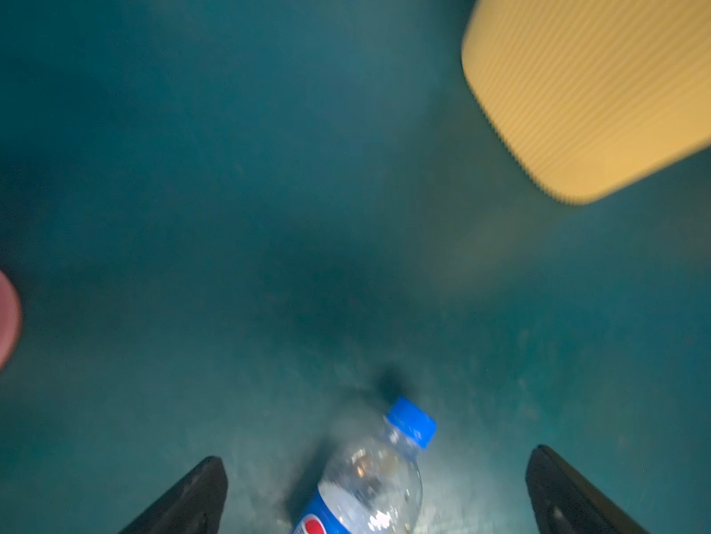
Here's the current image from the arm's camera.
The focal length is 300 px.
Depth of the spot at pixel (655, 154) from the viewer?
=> 20.2cm
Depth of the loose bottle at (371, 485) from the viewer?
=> 15.8cm
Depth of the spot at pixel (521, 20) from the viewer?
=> 22.2cm
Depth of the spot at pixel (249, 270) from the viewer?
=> 23.0cm
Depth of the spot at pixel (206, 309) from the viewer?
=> 22.0cm
